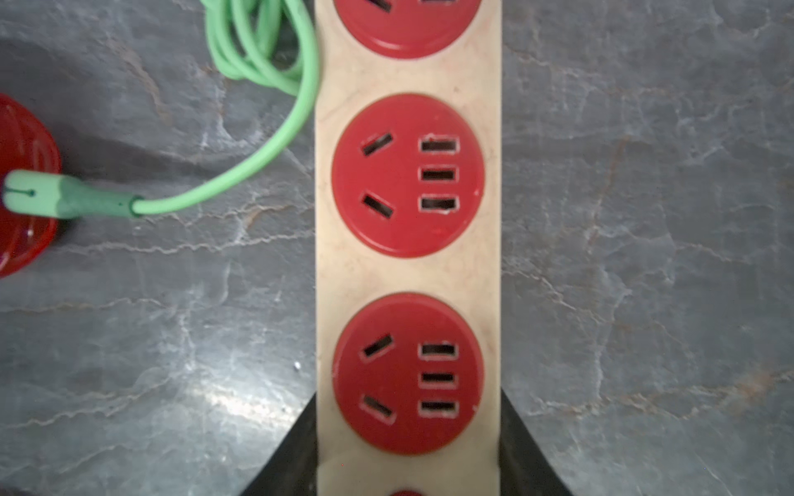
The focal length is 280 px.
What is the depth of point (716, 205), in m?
0.10
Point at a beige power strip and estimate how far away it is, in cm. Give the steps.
Pixel: (407, 274)
Opposite edges: (316, 247), (500, 247)
Size in pixels = 500 - 316 = 184 px
Physical size: about 4.4 cm
Distance = focal length * physical size / size in pixels = 280 * 4.4 / 184 = 6.7 cm
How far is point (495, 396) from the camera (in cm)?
6.5
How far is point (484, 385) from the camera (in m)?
0.07
